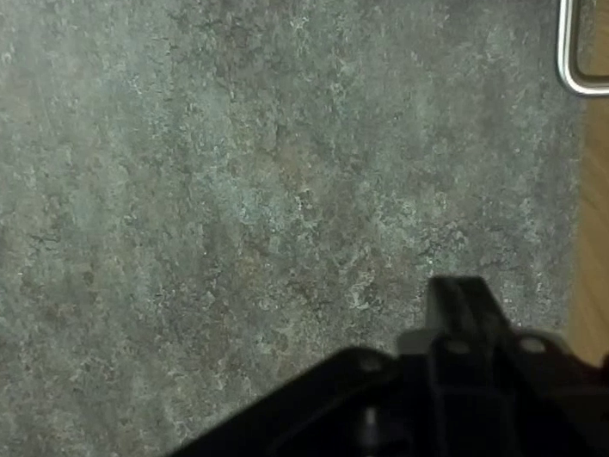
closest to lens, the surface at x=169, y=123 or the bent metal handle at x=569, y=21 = bent metal handle at x=569, y=21
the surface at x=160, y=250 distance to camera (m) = 1.22
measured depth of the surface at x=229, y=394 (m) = 1.35
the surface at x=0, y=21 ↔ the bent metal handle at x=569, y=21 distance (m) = 1.07
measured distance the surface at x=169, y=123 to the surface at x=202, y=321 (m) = 0.41
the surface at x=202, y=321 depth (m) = 1.28
